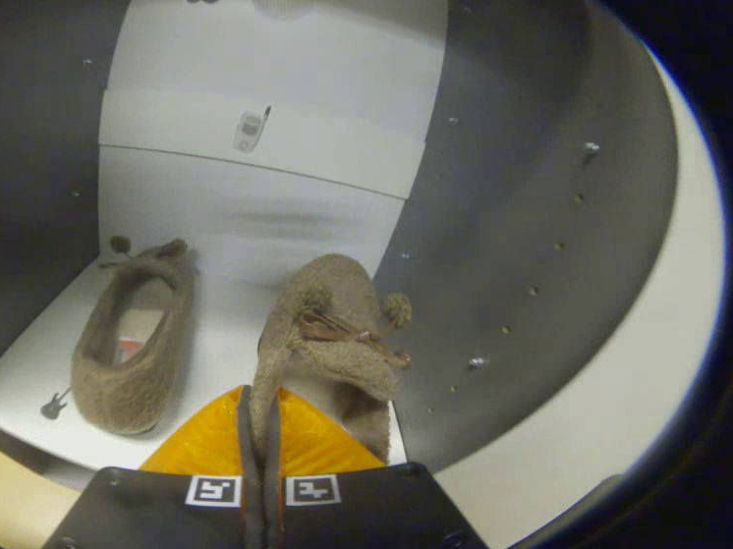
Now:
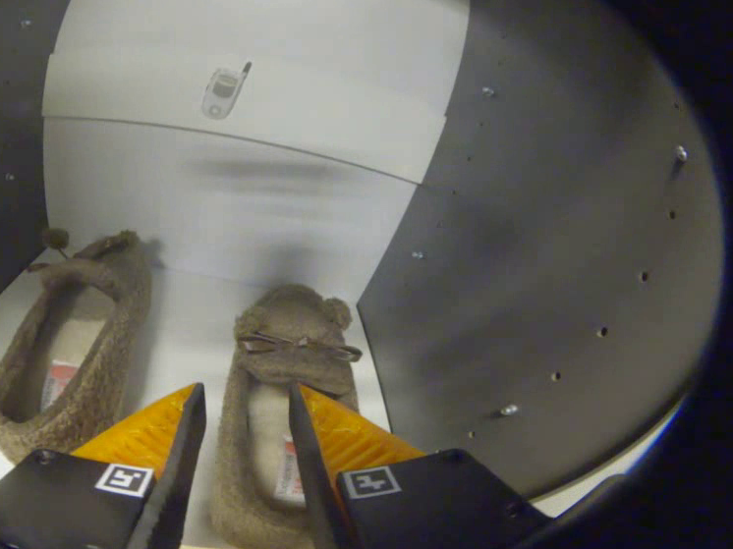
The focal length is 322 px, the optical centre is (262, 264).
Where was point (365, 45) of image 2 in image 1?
[359, 89]
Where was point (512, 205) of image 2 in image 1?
[470, 210]
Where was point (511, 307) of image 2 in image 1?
[472, 284]
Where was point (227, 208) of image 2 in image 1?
[254, 224]
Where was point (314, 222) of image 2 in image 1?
[325, 234]
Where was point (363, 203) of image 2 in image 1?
[363, 217]
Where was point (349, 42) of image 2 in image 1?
[346, 88]
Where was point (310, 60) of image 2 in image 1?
[317, 104]
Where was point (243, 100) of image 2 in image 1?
[265, 137]
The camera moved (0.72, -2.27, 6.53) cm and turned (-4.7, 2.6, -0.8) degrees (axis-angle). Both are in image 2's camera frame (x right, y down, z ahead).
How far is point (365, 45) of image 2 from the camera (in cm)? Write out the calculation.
Match in image 1: (359, 89)
Lens distortion: too large to triangulate
Depth ≈ 17.8 cm
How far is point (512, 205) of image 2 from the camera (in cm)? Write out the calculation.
Match in image 1: (470, 210)
Lens distortion: too large to triangulate
Depth ≈ 13.4 cm
